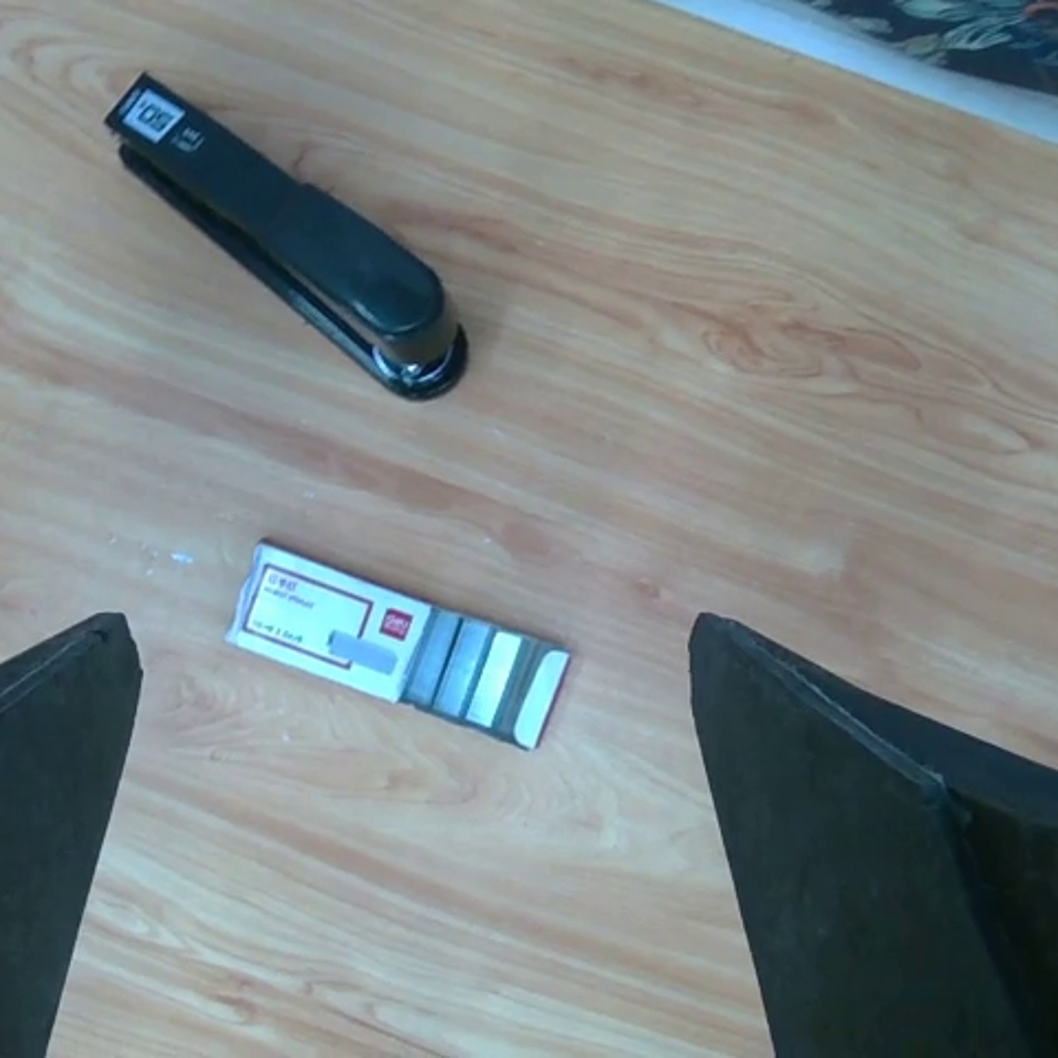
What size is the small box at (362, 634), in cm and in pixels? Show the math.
True size ≈ 12.2 cm
Edge pixels: (241, 592), (553, 701)
Size in the image = √((553 − 241)² + (701 − 592)²) = 330 px
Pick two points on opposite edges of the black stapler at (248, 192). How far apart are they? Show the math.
True size ≈ 15.1 cm
Edge pixels: (128, 90), (461, 373)
Size in the image = √((461 − 128)² + (373 − 90)²) = 437 px
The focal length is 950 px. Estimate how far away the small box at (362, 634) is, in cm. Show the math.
Distance = focal length × true size ÷ size in the image = 950 × 12.2 ÷ 330 = 35.1 cm
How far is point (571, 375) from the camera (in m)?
0.359
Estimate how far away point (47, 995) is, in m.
0.112
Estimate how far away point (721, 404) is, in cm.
35.9
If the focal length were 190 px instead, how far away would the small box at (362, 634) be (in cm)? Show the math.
Distance = focal length × true size ÷ size in the image = 190 × 12.2 ÷ 330 = 7.0 cm
